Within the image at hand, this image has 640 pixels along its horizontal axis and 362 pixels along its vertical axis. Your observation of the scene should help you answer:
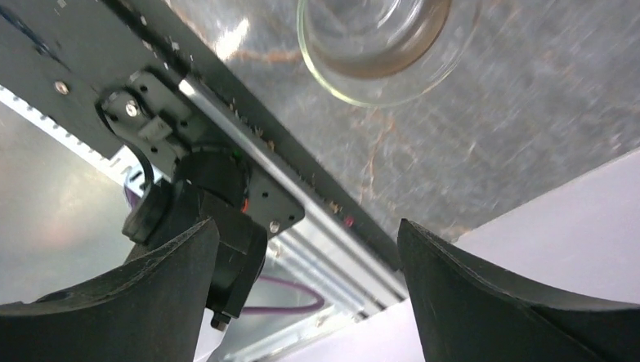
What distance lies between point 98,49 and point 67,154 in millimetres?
110

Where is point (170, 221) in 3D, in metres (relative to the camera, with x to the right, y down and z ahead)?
(-0.087, 0.023, 0.201)

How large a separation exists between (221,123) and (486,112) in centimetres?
23.5

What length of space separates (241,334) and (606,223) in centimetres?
47.1

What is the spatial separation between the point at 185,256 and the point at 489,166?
325mm

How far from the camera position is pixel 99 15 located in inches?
9.79

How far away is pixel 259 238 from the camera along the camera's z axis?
0.235 metres

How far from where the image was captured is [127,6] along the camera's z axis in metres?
0.251

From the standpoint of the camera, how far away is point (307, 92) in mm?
296

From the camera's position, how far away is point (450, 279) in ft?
0.308

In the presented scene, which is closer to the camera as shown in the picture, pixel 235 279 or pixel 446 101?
pixel 235 279

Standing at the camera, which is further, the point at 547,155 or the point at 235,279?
the point at 547,155

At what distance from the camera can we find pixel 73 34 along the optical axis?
0.254 m

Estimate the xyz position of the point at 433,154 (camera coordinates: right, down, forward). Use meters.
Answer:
(0.109, -0.025, 0.341)

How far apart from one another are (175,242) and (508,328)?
0.313 feet

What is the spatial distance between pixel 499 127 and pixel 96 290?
0.338m

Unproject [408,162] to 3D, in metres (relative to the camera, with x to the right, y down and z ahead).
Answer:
(0.086, -0.018, 0.345)

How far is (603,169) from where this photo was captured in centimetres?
36.3

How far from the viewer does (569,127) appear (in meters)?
0.331

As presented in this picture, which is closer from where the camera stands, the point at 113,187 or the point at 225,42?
the point at 225,42

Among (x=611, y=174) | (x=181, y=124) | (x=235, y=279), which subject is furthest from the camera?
(x=611, y=174)

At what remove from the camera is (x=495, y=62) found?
0.290 meters

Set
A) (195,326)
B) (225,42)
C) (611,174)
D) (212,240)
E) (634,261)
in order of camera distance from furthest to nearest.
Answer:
(611,174) → (634,261) → (225,42) → (212,240) → (195,326)
